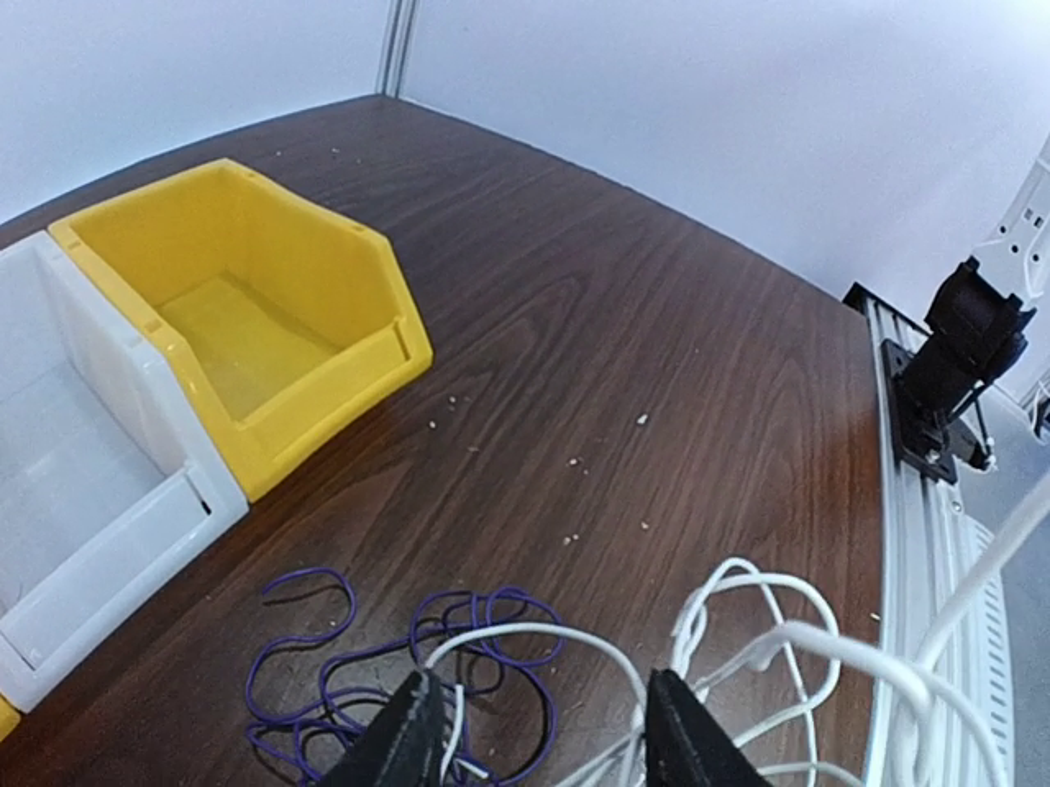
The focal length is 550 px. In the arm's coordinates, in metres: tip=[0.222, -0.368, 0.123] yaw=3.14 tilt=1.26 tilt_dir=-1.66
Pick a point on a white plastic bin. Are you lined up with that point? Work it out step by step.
White plastic bin: at (118, 487)
Spot straight below the gripper: (469, 780)
Offset right in the image: about -0.173 m
Offset up in the image: about 0.089 m
Image right, in the arm's axes = (cos(yaw), sin(yaw)) = (cos(3.14), sin(3.14)) = (-1.000, 0.002)
Image up, in the arm's axes = (-sin(yaw), cos(yaw)) = (-0.002, -1.000)
Move = offset right * image right + offset up * image up = -0.173 * (-1.000, 0.002) + 0.089 * (-0.002, -1.000) = (0.173, -0.089) m
New position = tip + move = (0.222, -0.368) + (0.173, -0.089) = (0.395, -0.457) m
Distance to move = sqrt(0.173^2 + (-0.089)^2) = 0.195 m
Lined up (within 0.02 m)? 0.195 >= 0.02, so no
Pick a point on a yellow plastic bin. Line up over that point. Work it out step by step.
Yellow plastic bin: at (274, 304)
Spot straight below the gripper: (469, 780)
Offset right in the image: about -0.144 m
Offset up in the image: about 0.233 m
Image right, in the arm's axes = (cos(yaw), sin(yaw)) = (cos(3.14), sin(3.14)) = (-1.000, 0.002)
Image up, in the arm's axes = (-sin(yaw), cos(yaw)) = (-0.002, -1.000)
Move = offset right * image right + offset up * image up = -0.144 * (-1.000, 0.002) + 0.233 * (-0.002, -1.000) = (0.144, -0.233) m
New position = tip + move = (0.222, -0.368) + (0.144, -0.233) = (0.366, -0.601) m
Distance to move = sqrt(0.144^2 + (-0.233)^2) = 0.274 m
Lined up already (within 0.02 m)? 0.274 >= 0.02, so no
